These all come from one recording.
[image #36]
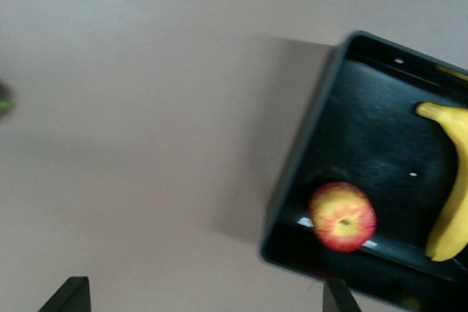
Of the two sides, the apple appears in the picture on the right.
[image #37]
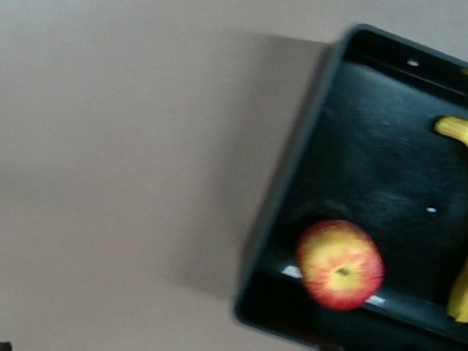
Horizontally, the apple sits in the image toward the right.
